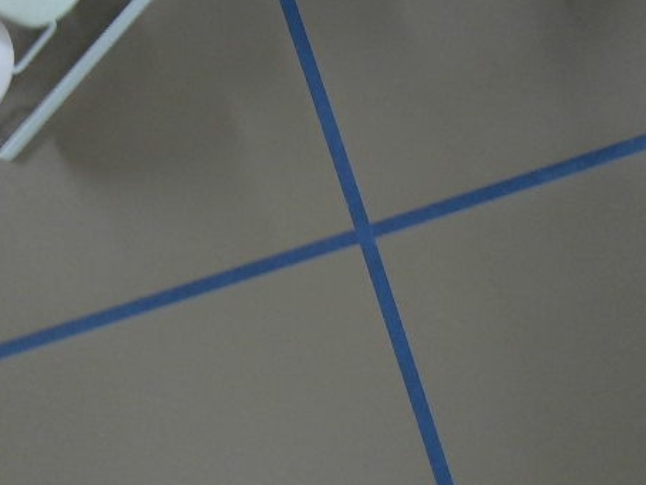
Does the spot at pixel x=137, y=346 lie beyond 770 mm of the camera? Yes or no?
No

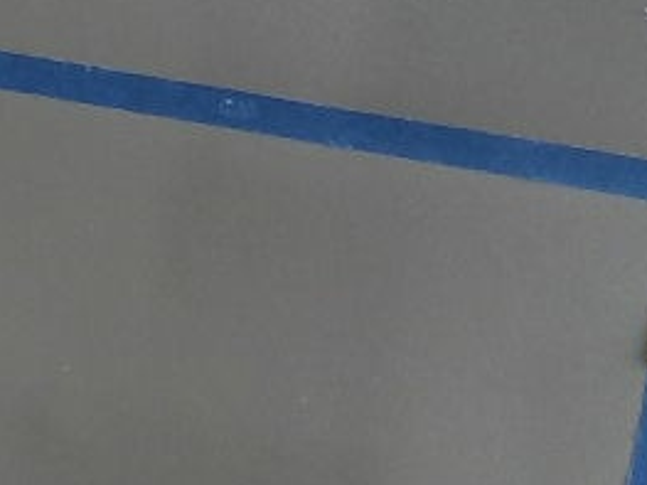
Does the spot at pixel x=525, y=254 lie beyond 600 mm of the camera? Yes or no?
No

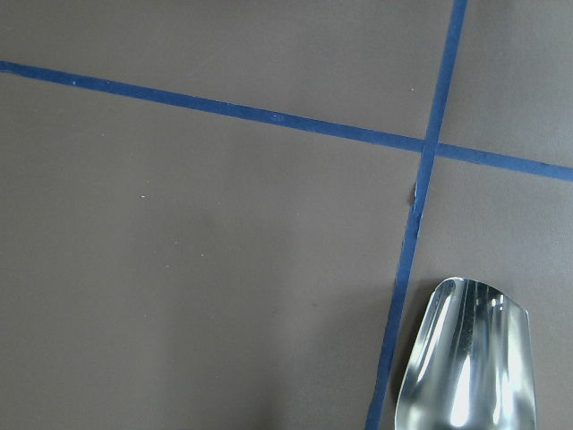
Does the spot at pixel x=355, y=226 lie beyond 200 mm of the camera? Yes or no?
Yes

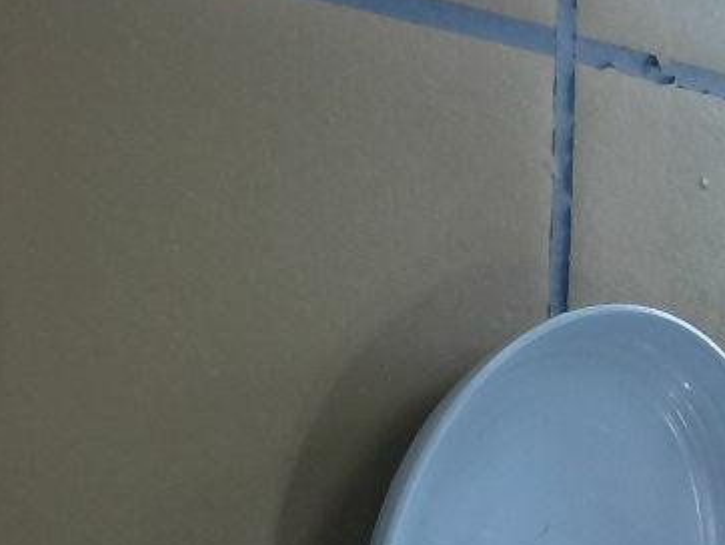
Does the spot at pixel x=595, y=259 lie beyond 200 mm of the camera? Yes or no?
Yes

